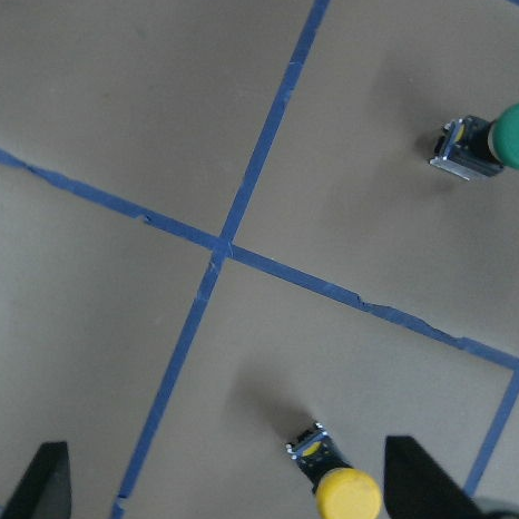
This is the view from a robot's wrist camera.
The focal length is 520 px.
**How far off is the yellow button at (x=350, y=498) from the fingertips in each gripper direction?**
right 8.4 centimetres, down 9.5 centimetres, forward 13.3 centimetres

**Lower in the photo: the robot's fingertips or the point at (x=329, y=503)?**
the point at (x=329, y=503)

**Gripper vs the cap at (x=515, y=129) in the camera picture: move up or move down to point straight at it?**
up

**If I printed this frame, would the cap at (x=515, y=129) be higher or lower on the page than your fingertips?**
higher

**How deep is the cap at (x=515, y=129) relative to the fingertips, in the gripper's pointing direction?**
14.2 centimetres

